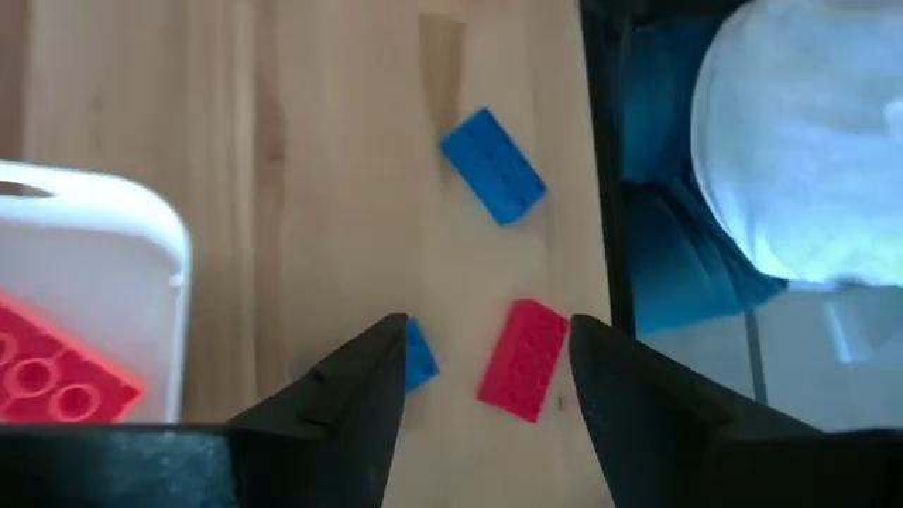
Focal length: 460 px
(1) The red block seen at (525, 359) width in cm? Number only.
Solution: 3.9
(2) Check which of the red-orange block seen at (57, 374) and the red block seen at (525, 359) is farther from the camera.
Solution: red block
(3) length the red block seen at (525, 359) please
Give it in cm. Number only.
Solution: 6.6
